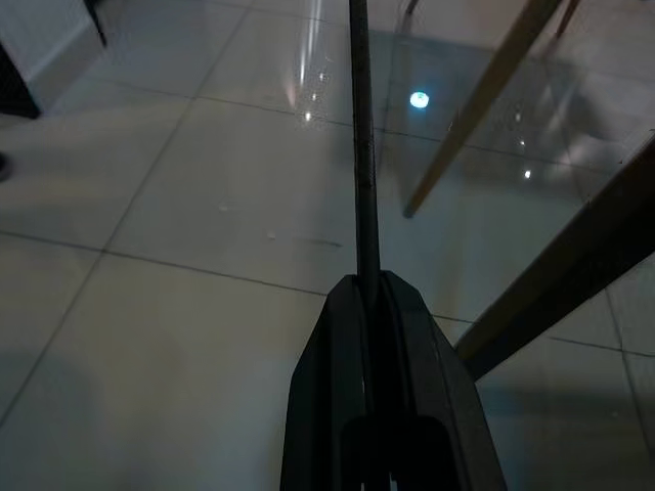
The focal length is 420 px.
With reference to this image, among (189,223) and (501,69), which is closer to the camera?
(501,69)

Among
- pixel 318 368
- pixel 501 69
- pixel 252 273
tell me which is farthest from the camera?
pixel 252 273

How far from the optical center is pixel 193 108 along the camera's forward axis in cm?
106.3

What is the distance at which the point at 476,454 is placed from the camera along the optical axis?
6.2 cm

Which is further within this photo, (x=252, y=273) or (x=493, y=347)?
(x=252, y=273)

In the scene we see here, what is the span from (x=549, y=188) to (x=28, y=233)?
3.826 feet

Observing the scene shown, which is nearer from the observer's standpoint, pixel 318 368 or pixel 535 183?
pixel 318 368

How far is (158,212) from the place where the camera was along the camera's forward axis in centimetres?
88.1

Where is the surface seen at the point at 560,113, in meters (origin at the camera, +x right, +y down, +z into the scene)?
(0.682, -0.368, 1.202)

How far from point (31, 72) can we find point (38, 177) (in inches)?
10.47

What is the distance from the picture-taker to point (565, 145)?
1.119 m

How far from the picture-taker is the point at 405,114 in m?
1.128

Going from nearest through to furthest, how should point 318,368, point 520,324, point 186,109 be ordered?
point 318,368
point 520,324
point 186,109

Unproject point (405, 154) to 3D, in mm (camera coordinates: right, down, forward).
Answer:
(198, -211, 1034)

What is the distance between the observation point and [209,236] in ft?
2.813

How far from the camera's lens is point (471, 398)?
0.071 meters

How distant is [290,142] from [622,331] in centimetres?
83.1

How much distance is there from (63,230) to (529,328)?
859 millimetres

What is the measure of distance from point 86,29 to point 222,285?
838 mm

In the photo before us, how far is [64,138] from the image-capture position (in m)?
0.968

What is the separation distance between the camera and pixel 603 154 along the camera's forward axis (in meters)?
1.112

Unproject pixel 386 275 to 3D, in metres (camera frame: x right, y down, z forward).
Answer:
(0.014, 0.008, 0.096)

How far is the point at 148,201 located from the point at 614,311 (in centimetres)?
100.9
